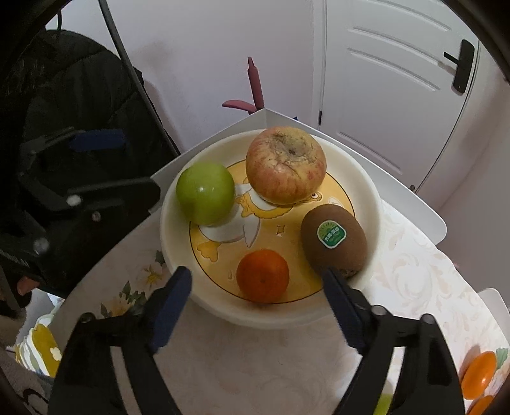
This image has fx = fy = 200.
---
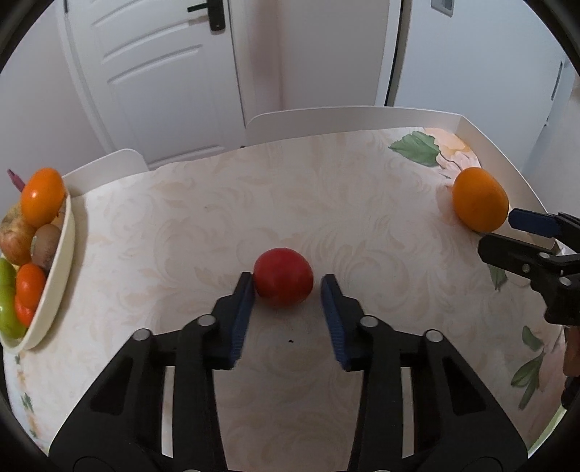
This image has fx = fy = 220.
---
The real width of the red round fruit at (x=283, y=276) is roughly 3.1 cm.
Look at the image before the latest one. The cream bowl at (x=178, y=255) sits 15.1 cm from the camera.
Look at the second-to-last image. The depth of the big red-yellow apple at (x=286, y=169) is 14.1 cm.
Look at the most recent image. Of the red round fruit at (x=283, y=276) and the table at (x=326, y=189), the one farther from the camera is the table.
